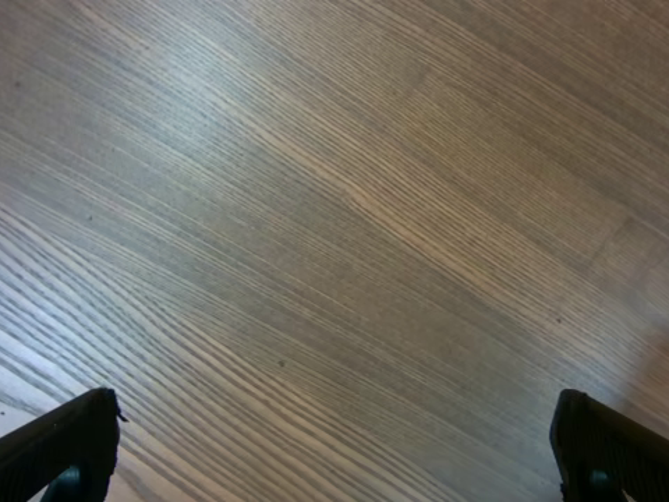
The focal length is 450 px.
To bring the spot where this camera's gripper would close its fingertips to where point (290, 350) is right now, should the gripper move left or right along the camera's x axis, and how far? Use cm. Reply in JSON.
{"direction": "left", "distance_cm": 2.8}

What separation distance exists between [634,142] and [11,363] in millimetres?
431

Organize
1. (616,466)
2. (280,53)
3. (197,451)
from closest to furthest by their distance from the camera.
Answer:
(616,466) < (280,53) < (197,451)

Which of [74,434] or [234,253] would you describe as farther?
[234,253]

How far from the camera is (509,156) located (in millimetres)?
291

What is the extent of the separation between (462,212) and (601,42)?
14.1 cm

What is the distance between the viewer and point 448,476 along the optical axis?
0.308 m

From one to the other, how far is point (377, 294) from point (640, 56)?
0.230 m

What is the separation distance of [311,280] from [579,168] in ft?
0.622

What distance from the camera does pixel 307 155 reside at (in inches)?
11.28

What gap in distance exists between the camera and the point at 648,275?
11.86 inches

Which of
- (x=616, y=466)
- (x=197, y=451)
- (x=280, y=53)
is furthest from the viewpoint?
(x=197, y=451)

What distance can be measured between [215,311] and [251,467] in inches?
4.30

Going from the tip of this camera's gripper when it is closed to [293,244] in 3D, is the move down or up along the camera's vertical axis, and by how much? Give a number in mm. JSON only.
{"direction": "up", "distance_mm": 38}

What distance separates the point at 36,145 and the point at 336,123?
18.7 cm

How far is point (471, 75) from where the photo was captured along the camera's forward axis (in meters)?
0.286

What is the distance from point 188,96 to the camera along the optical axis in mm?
281

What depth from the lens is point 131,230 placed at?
0.287m

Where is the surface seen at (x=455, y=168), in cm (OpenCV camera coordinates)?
(7.8, -5.3, 29.0)

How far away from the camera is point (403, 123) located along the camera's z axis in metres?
0.287

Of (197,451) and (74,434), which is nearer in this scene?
(74,434)

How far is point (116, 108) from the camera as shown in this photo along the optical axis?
0.919ft

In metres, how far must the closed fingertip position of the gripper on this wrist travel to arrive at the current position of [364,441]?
0.230

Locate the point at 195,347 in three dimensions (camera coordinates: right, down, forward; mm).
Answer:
(-90, 63, 295)

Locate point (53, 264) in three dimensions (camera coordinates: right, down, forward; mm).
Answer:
(-179, 8, 287)

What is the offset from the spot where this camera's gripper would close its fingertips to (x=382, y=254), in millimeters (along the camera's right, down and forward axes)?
(31, -32, 198)

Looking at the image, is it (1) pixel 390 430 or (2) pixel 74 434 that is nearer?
(2) pixel 74 434
